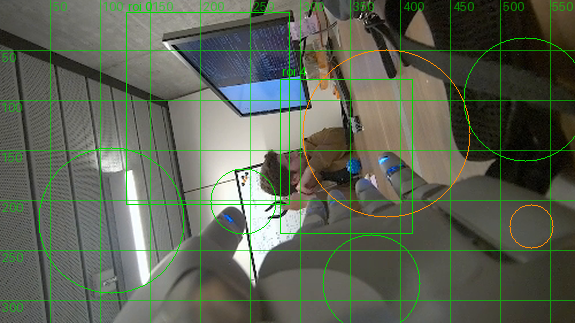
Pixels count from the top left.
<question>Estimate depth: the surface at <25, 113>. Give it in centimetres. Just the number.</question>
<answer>135</answer>
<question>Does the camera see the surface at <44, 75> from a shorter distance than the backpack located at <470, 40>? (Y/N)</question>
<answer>N</answer>
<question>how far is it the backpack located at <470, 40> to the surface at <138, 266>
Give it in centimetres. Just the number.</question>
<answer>199</answer>
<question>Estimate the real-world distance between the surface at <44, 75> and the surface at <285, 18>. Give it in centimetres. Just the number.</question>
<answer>165</answer>
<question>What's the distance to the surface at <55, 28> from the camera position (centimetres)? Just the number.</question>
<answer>138</answer>
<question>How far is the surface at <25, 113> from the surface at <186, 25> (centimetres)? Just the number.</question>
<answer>97</answer>
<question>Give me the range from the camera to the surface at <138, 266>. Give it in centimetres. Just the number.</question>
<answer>167</answer>
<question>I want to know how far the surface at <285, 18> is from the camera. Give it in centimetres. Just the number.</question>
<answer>65</answer>
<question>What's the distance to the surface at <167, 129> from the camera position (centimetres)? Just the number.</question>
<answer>249</answer>
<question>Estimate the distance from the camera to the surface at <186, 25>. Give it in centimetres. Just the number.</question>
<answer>160</answer>
